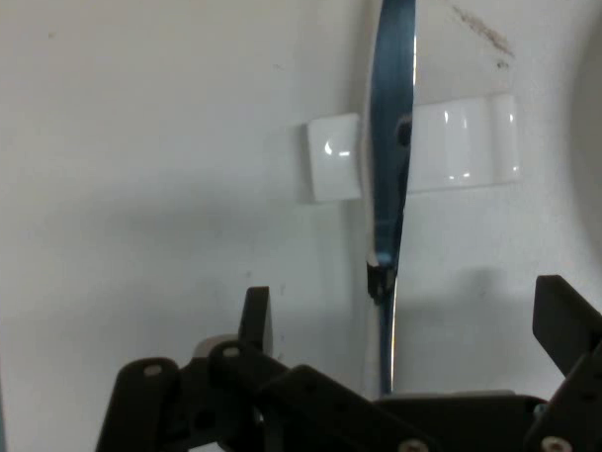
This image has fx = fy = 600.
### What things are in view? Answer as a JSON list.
["knife", "glossy white rectangular object", "black gripper", "white surface"]

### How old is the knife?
I can't tell the knife's age from the photo.

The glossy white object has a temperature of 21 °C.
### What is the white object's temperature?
21 °C

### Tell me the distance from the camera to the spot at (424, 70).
22.8 cm

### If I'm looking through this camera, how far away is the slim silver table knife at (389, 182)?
21.6 cm

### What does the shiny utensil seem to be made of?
It seems to be made of polished metal.

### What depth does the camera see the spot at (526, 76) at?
22.2 cm

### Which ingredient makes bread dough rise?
Yeast

